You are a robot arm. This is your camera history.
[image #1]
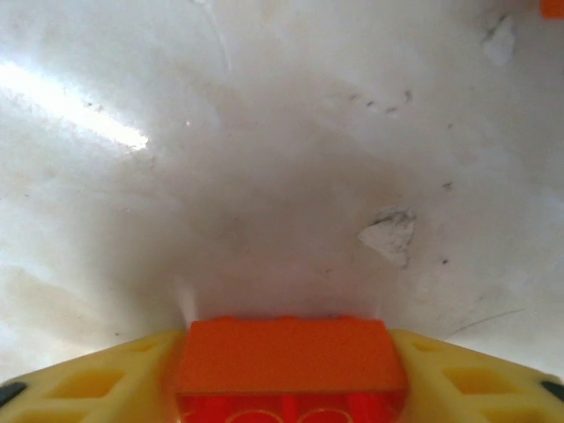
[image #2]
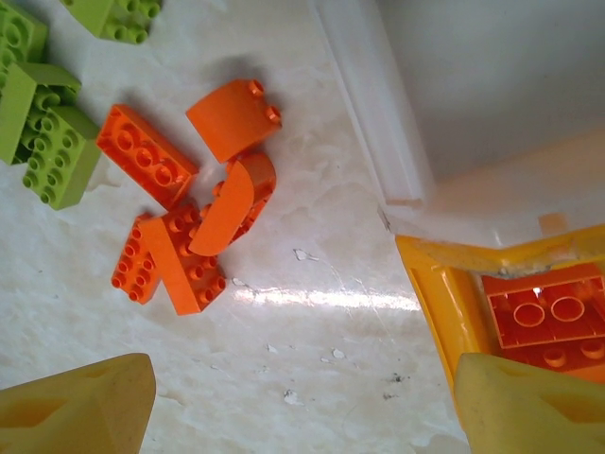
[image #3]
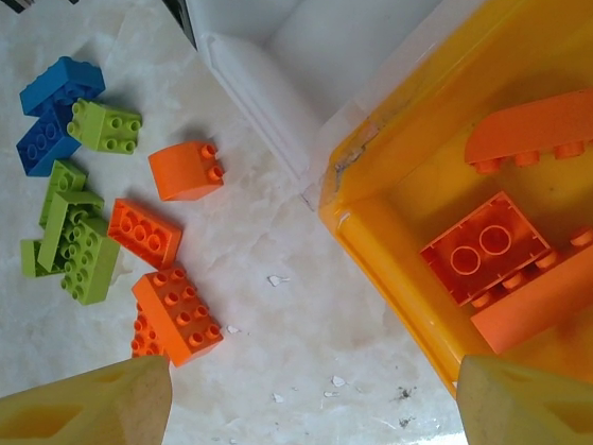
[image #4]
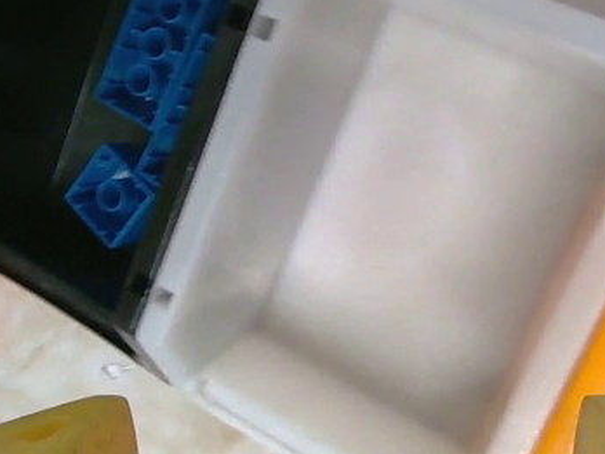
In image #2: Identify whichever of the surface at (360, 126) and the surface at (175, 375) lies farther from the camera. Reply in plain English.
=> Between the surface at (360, 126) and the surface at (175, 375), the one lying at greater depth is the surface at (175, 375).
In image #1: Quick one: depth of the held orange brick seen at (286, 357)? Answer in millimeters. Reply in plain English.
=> The estimated depth of the held orange brick seen at (286, 357) from the camera is 77mm.
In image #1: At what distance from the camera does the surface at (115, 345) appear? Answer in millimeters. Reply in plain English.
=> The depth of the surface at (115, 345) is 95mm.
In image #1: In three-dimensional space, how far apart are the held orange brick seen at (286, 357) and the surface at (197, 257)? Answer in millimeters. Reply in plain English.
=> Between the held orange brick seen at (286, 357) and the surface at (197, 257), the distance is 30mm.
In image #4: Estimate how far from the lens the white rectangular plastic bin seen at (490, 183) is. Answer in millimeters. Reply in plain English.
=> The range from the camera to the white rectangular plastic bin seen at (490, 183) is 249mm.
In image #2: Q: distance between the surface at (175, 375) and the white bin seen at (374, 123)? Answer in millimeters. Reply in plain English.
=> The distance of the surface at (175, 375) from the white bin seen at (374, 123) is about 257mm.
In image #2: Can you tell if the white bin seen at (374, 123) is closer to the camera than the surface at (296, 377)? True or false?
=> true
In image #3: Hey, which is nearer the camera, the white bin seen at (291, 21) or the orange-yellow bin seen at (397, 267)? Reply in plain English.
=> In the comparison between the white bin seen at (291, 21) and the orange-yellow bin seen at (397, 267), the closer to the camera is the orange-yellow bin.
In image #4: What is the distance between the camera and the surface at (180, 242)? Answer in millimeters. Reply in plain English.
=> Looking through the camera, the surface at (180, 242) is about 214mm away.
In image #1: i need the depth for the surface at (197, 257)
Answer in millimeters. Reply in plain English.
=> The distance between the camera and the surface at (197, 257) comes out to 82mm.
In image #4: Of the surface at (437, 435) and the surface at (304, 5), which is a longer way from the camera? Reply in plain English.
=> Of the two, the surface at (437, 435) and the surface at (304, 5), the farther is the surface at (437, 435).
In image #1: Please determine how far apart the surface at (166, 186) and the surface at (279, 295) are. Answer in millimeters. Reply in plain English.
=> The actual distance between the surface at (166, 186) and the surface at (279, 295) is close to 39mm.
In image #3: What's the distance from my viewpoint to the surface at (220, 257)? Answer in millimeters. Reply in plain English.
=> The depth of the surface at (220, 257) is 292mm.
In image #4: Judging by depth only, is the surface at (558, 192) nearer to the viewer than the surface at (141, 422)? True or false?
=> true
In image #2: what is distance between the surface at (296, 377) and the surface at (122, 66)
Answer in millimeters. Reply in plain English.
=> The straight-line distance between the surface at (296, 377) and the surface at (122, 66) is 233mm.
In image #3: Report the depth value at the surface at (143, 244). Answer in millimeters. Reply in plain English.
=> The distance between the lens and the surface at (143, 244) is 316mm.
